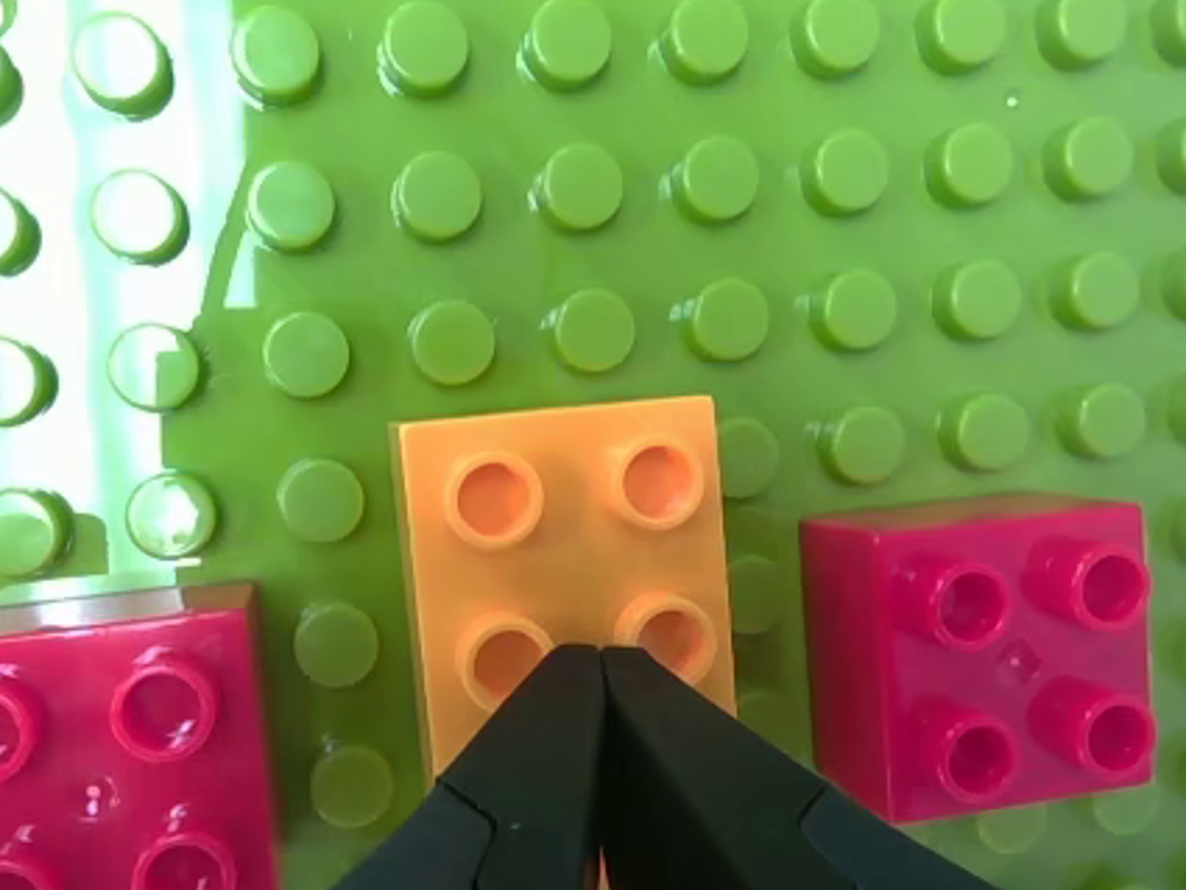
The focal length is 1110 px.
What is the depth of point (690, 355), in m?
0.120
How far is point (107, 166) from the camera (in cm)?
10.8
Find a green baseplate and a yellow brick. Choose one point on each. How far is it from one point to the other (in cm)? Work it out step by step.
Green baseplate: pixel (852, 104), depth: about 11.9 cm
Yellow brick: pixel (559, 523), depth: about 10.7 cm
Gap in the image plane: about 5.5 cm
Depth gap = 11.9 - 10.7 = 1.2 cm
Total distance = sqrt(gap in the image plane^2 + depth gap^2) = sqrt(5.5^2 + 1.2^2) = 5.6 cm
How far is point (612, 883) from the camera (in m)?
0.095
